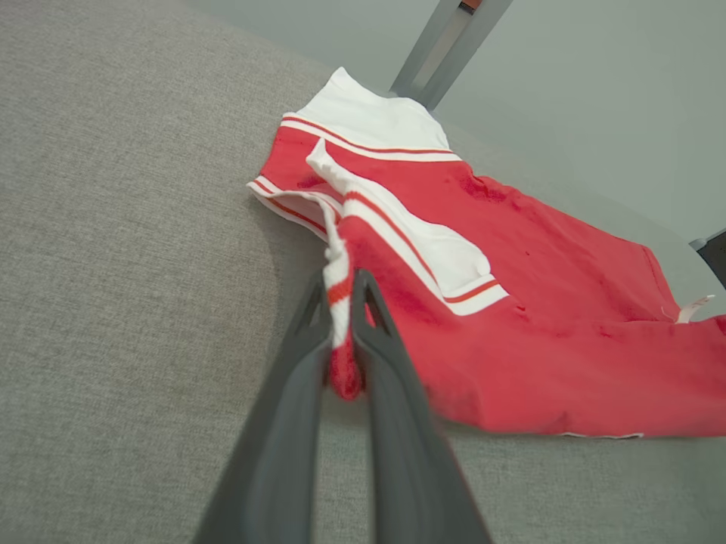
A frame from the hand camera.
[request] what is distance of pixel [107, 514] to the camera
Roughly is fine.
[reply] 12 centimeters.
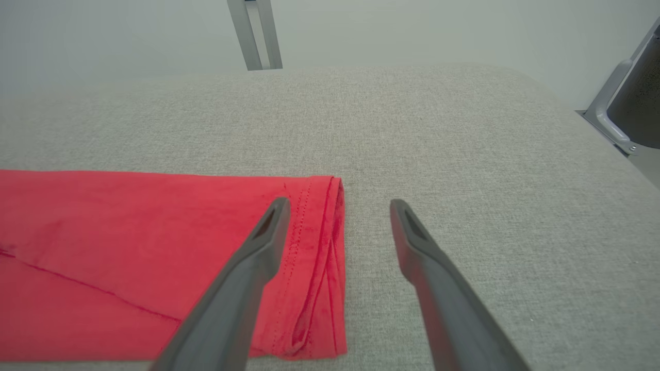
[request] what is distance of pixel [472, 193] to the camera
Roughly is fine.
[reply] 19 centimeters.
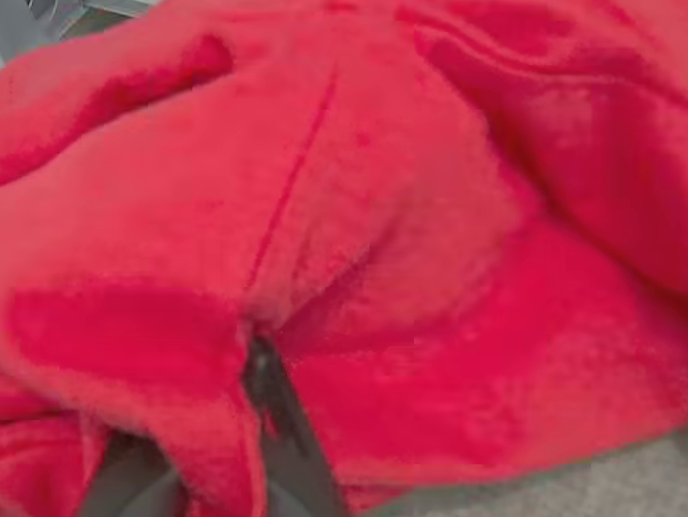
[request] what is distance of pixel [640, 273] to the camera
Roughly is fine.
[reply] 13 centimeters.
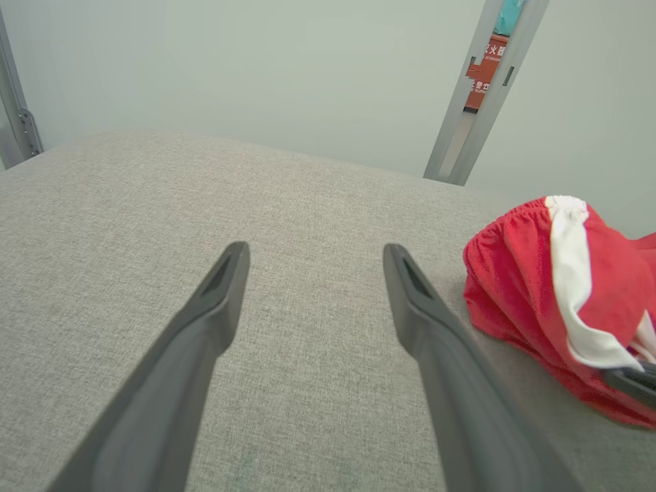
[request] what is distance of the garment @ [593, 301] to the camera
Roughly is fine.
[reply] 16 centimeters.
